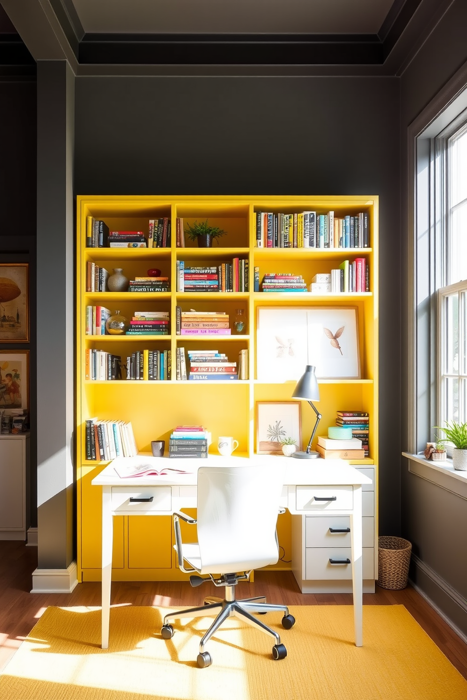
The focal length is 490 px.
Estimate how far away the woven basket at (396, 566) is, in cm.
298.6
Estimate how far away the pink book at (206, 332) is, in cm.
310.0
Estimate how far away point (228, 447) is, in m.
3.094
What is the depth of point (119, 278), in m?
3.150
